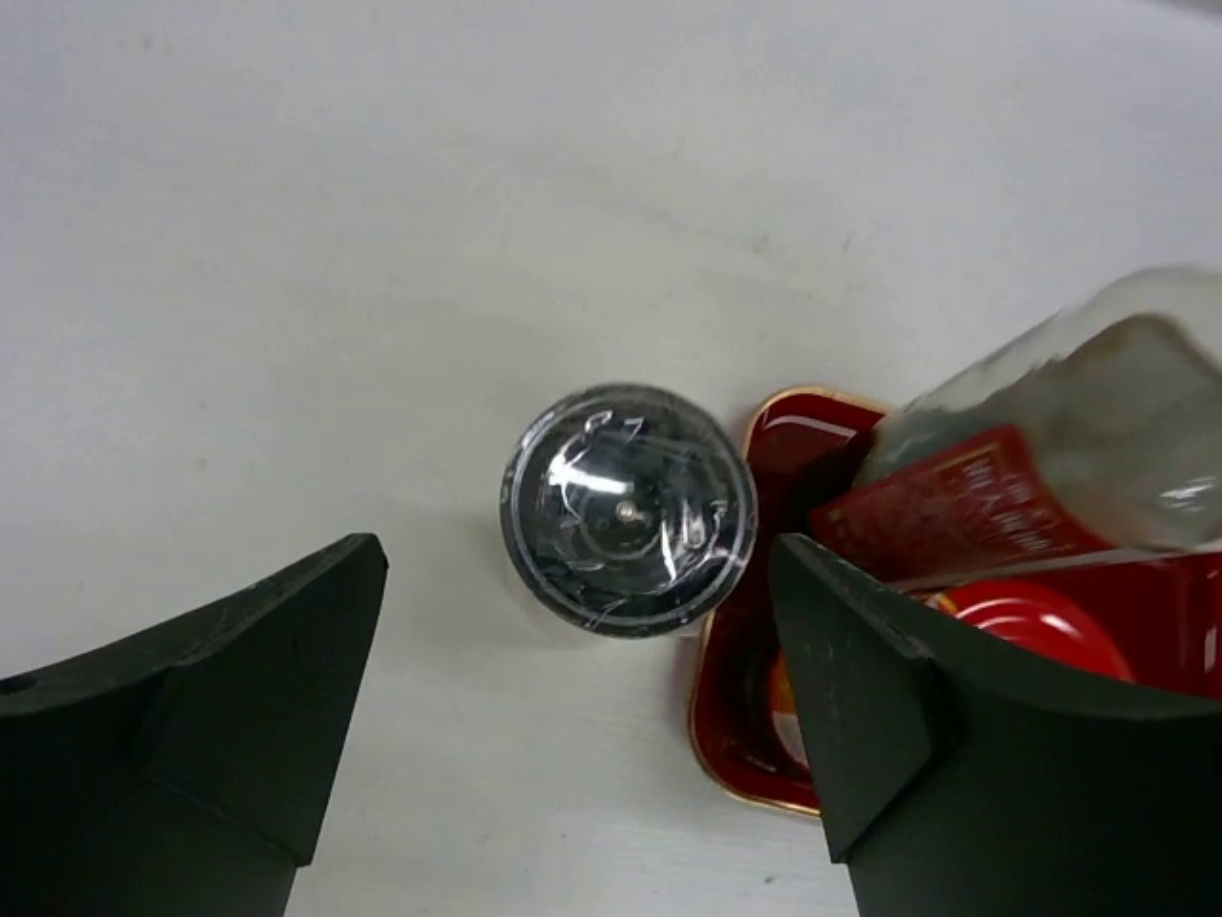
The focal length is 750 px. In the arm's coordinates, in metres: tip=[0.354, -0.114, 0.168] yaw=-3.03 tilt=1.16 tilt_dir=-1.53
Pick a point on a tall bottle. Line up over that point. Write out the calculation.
Tall bottle: at (1072, 449)
Spot straight below the gripper: (560, 570)
Offset right in the picture ≈ 0.107 m
Offset up in the picture ≈ 0.022 m
Picture right, in the arm's axes = (cos(yaw), sin(yaw)) = (cos(-3.03), sin(-3.03)) = (-0.994, -0.111)
Picture up, in the arm's axes = (-sin(yaw), cos(yaw)) = (0.111, -0.994)
Move = offset right × picture right + offset up × picture up = 0.107 × (-0.994, -0.111) + 0.022 × (0.111, -0.994) = (-0.104, -0.034) m
Goal = tip + move = (0.354, -0.114) + (-0.104, -0.034) = (0.250, -0.148) m
Length of the move = √((-0.104)² + (-0.034)²) = 0.109 m
Lined up to begin with (within 0.02 m)? 0.109 ≥ 0.02, so no
